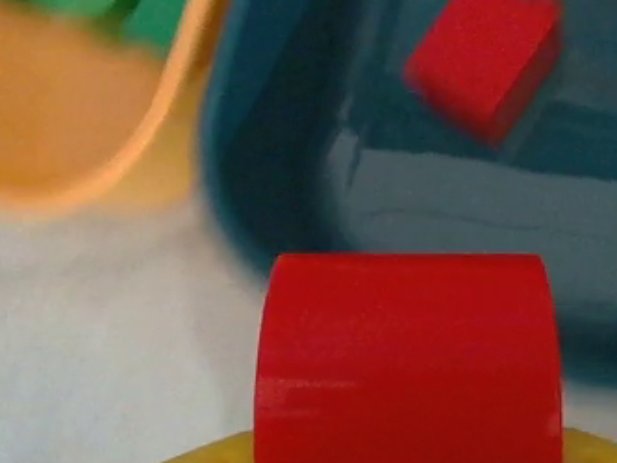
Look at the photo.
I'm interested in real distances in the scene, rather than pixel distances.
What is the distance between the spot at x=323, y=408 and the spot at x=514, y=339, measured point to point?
2 cm

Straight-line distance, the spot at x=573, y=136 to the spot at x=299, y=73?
9 cm

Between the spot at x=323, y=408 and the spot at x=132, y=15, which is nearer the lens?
The spot at x=323, y=408

